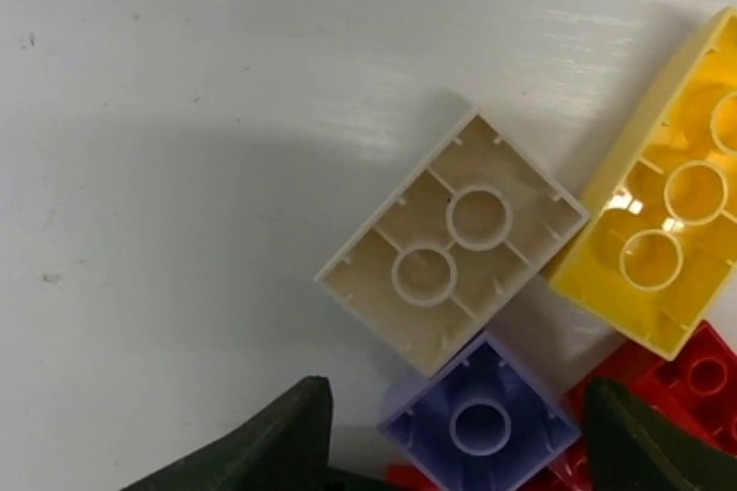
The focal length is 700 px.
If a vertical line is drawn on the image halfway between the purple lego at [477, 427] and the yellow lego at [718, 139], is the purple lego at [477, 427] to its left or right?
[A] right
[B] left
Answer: [B]
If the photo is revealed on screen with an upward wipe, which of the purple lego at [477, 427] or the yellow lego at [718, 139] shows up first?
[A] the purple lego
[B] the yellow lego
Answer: [A]
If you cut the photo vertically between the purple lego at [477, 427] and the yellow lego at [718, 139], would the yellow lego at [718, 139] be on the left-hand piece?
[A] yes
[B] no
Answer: [B]
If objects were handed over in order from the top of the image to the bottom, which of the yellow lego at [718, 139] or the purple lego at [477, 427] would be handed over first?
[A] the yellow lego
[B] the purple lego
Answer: [A]
